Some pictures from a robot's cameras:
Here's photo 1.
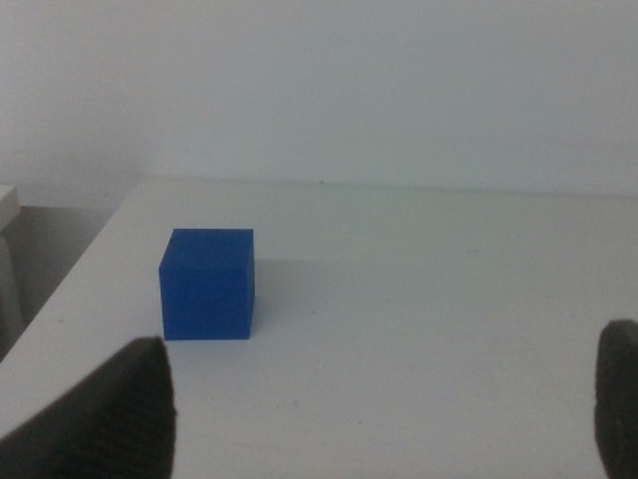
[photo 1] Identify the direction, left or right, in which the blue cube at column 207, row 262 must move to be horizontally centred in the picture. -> right
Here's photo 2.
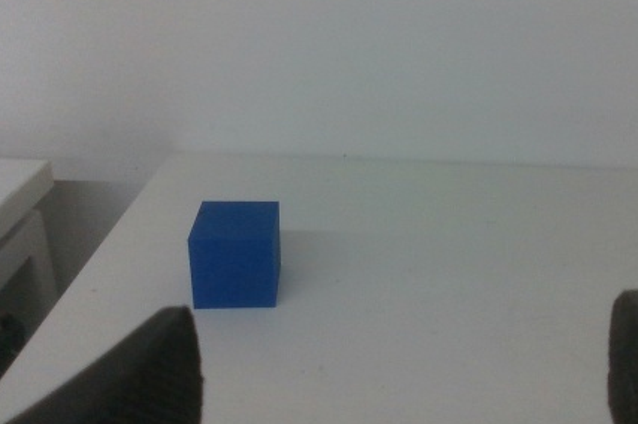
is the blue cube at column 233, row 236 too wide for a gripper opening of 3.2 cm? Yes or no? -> yes
